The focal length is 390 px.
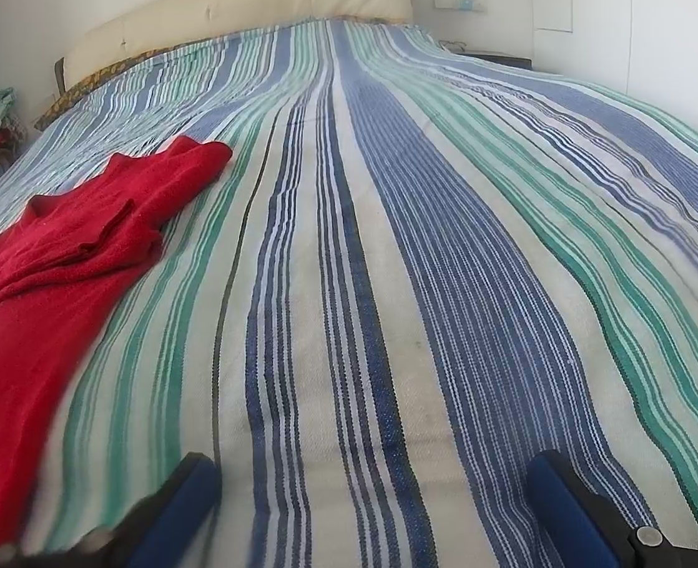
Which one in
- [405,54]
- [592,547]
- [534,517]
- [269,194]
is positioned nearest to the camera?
[592,547]

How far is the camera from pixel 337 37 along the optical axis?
3.882 feet

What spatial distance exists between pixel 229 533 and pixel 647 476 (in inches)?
4.95

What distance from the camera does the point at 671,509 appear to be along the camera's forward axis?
66mm

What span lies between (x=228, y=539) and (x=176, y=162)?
10.66 inches

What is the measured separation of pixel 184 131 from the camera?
0.42 meters

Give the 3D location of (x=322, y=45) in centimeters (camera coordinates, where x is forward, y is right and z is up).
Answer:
(114.9, -10.2, 83.7)

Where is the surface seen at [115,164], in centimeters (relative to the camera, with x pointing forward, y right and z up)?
(32.9, -24.0, 13.1)

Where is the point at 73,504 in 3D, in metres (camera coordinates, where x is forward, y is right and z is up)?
(0.089, -0.096, -0.069)

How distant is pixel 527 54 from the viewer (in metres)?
1.60

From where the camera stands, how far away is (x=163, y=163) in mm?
274

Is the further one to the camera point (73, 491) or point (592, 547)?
point (73, 491)

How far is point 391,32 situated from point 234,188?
4.353 ft

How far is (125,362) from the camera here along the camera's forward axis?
0.14m

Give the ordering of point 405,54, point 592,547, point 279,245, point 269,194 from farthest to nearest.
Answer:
point 405,54
point 269,194
point 279,245
point 592,547

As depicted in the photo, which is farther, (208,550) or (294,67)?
(294,67)

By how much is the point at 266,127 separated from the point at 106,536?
0.36 metres

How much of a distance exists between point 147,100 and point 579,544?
4.963ft

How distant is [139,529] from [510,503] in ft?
0.32

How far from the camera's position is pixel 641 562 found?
0.138 feet

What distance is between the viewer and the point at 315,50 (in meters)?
1.13

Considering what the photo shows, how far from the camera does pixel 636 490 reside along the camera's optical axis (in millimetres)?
75

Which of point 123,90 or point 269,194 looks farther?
point 123,90
